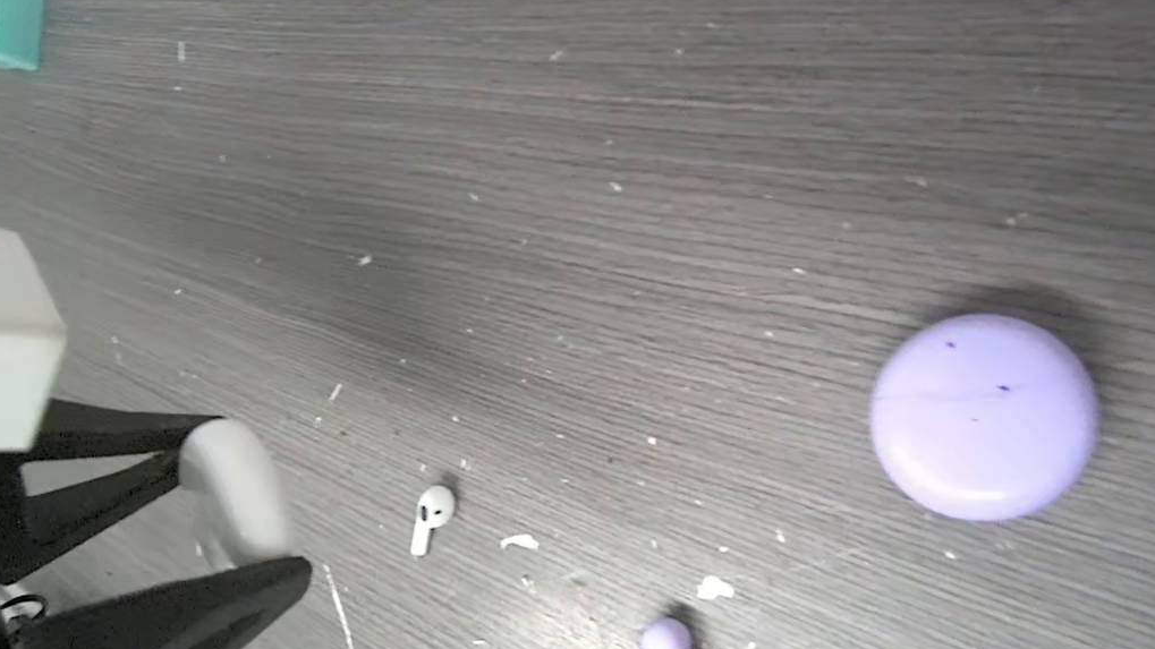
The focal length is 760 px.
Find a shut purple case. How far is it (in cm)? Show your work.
Position in the image: (985, 416)
Edges: (984, 314), (984, 521)
Size in pixels = 521 − 314 = 207 px
Physical size ≈ 4.8 cm
Depth = focal length × physical size ÷ size in pixels = 760 × 4.8 ÷ 207 = 17.6 cm
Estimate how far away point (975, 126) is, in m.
0.20
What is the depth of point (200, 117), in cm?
40.1
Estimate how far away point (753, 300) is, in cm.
23.9
